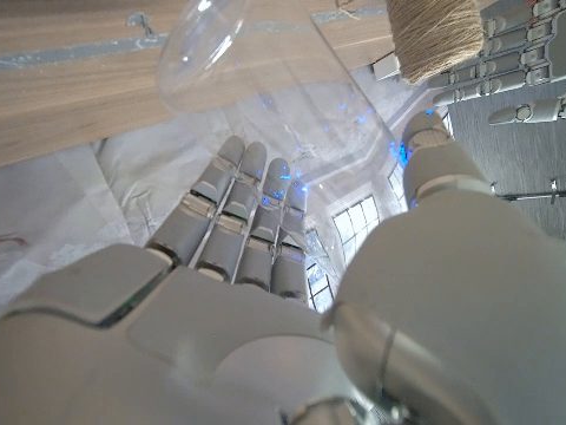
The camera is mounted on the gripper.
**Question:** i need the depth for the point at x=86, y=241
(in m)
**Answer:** It's about 0.397 m away.

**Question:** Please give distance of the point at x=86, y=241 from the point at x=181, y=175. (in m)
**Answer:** Around 0.175 m, point to point.

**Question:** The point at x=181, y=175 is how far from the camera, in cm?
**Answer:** The camera is 47.4 cm from the point at x=181, y=175.

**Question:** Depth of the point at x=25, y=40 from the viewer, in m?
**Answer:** About 0.165 m.

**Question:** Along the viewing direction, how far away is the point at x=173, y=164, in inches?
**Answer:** Depth: 18.5 in.

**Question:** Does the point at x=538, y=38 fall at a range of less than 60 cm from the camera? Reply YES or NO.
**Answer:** YES

